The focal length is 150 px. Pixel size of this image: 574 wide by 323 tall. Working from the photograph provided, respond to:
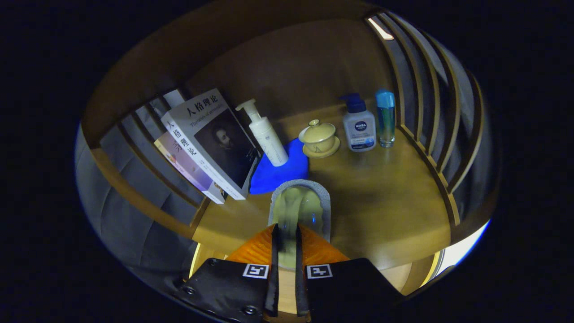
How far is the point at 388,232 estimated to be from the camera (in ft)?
0.500

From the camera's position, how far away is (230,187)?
282 millimetres

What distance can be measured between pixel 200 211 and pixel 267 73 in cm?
42.1

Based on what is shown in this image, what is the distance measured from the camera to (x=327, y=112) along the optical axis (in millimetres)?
320

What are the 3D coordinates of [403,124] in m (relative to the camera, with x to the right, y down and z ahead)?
(0.275, -0.121, 0.267)

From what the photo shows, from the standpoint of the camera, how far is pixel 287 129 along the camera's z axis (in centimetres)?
37.6

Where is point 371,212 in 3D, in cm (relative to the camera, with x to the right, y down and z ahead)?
(12.2, 7.8, 18.8)

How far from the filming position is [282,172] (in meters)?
0.299

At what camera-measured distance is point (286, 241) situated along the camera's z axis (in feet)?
0.403

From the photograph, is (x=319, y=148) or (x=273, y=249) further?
(x=319, y=148)

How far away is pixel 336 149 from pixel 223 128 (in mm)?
250

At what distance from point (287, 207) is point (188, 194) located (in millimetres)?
298

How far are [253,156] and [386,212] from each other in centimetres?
32.9

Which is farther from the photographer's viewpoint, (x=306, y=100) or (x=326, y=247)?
(x=306, y=100)

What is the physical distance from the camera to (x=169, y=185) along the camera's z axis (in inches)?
9.96

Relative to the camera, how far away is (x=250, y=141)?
37.3cm

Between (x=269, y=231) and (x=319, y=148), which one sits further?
(x=319, y=148)

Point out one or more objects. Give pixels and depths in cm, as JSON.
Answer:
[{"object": "white pump bottle", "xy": [267, 135], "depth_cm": 28.3}, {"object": "wooden countertop", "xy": [386, 206], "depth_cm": 18.4}, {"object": "saucer", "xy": [332, 150], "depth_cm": 30.2}, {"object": "white-and-blue pump bottle", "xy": [358, 128], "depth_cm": 24.4}, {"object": "slim blue bottle", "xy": [386, 119], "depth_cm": 21.8}]
